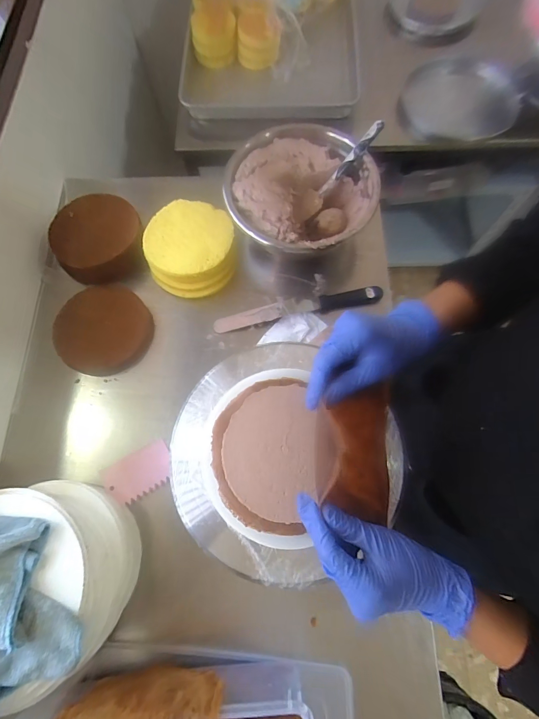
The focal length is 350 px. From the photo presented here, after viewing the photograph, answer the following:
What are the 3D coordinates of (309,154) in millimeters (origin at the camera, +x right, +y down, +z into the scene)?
(76, -387, 663)

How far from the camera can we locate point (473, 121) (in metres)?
0.81

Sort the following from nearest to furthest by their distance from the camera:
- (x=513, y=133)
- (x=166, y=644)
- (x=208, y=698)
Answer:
1. (x=208, y=698)
2. (x=166, y=644)
3. (x=513, y=133)

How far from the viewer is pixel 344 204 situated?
2.276 ft

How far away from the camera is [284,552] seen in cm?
40.9

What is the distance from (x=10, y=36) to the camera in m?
0.63

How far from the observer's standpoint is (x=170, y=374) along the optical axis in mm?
627

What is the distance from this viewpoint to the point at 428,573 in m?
0.28

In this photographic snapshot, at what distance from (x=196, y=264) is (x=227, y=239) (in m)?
0.07

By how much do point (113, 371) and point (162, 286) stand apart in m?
0.18

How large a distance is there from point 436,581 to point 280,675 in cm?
33.7

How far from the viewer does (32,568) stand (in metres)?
0.42

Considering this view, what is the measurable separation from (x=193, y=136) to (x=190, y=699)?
104.9 cm

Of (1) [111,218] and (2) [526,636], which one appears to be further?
(1) [111,218]

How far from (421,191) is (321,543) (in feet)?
3.49

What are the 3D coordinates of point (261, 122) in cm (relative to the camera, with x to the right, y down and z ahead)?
(-1.9, -56.9, 83.9)

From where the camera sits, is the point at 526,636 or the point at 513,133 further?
the point at 513,133

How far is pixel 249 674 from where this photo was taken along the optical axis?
467mm

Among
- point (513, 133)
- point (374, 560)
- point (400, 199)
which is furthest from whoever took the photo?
point (400, 199)

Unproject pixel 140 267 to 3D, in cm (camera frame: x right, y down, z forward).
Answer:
(-25.0, -17.8, 67.6)

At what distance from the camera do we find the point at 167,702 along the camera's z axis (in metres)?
0.38

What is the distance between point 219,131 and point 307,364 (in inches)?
27.46

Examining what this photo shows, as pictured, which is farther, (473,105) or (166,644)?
(473,105)
